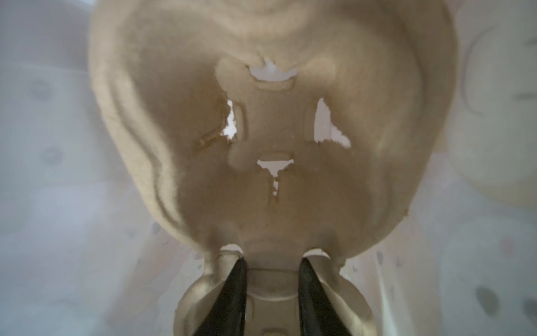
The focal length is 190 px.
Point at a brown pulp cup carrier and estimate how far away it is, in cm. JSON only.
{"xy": [213, 195], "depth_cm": 10.2}
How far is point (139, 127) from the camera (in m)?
0.063
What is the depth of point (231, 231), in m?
0.099
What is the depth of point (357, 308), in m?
0.087
